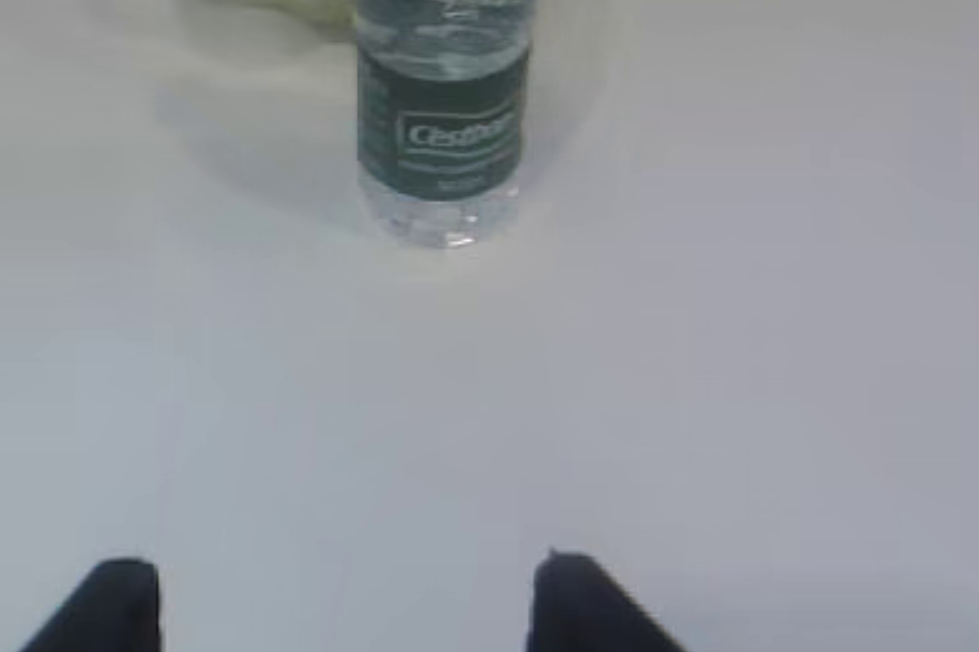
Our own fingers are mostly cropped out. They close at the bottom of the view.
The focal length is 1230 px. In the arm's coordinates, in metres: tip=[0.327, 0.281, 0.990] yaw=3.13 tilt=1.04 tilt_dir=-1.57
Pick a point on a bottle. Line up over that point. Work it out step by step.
Bottle: at (446, 39)
Going straight down, the gripper lands: below the picture
Offset right in the picture ≈ 0.032 m
Offset up in the picture ≈ 0.254 m
Picture right, in the arm's axes = (cos(yaw), sin(yaw)) = (cos(3.13), sin(3.13)) = (-1.000, 0.012)
Picture up, in the arm's axes = (-sin(yaw), cos(yaw)) = (-0.012, -1.000)
Move = offset right × picture right + offset up × picture up = 0.032 × (-1.000, 0.012) + 0.254 × (-0.012, -1.000) = (-0.035, -0.254) m
Target = tip + move = (0.327, 0.281) + (-0.035, -0.254) = (0.292, 0.027) m
Distance to move = √((-0.035)² + (-0.254)²) = 0.256 m
Lined up before the move (within 0.02 m)? 0.256 ≥ 0.02, so no
